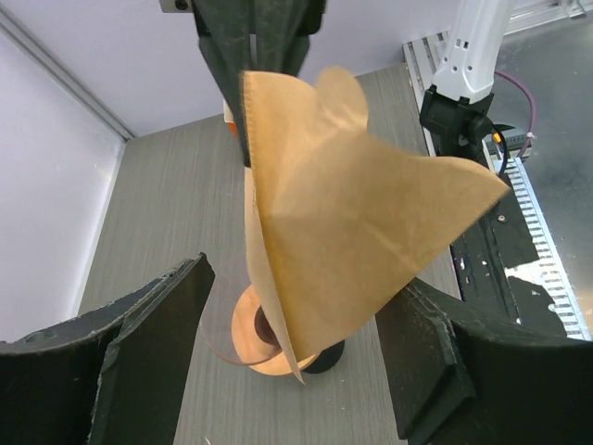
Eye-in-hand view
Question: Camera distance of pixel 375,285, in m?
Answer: 0.10

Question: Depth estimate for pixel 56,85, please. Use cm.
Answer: 80

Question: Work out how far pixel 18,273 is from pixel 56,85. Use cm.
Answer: 42

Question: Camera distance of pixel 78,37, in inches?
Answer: 29

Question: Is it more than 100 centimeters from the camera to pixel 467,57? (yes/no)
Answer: No

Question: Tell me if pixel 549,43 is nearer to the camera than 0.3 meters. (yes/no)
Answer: No

